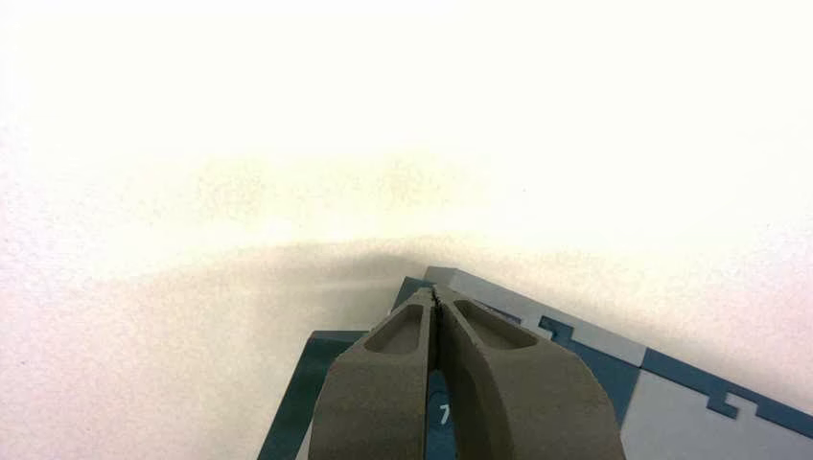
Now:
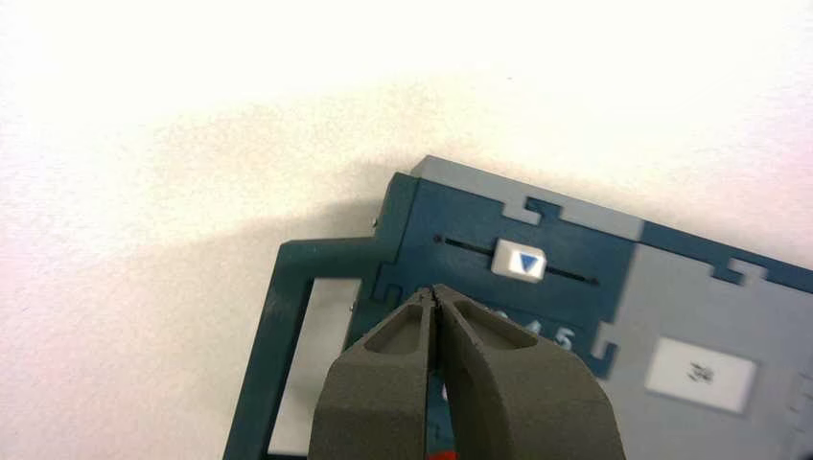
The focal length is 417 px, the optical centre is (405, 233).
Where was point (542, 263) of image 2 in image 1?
hidden
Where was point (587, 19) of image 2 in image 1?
[595, 146]
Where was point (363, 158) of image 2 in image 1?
[382, 248]
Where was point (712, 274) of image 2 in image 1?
[708, 405]
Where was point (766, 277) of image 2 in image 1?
[758, 413]
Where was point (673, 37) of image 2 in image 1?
[670, 170]
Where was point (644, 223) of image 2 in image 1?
[648, 351]
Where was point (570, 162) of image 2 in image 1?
[573, 272]
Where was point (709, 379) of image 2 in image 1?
out of view
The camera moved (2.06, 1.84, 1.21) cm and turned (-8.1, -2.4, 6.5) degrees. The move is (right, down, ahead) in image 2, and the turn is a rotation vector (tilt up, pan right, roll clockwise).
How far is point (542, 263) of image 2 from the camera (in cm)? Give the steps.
In image 1: hidden, so can't triangulate
Depth by eye ~ 17.4 cm
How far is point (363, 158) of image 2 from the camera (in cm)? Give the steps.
In image 1: (382, 248)
Lens distortion: small
Without the rotation = (382, 248) rotated by (8.1, 2.4, -6.5) degrees = (398, 191)
Shift in x = 398 - 363 = 35 px
Pixels from centre = 398 - 405 = -7 px
Depth = (focal length * move right - pixels from centre * move ahead) / shift = (417 * 2.06 - (-7) * 1.21) / 35 = (859.02 - (-8.47)) / 35 = 867.49 / 35 = 24.8 cm
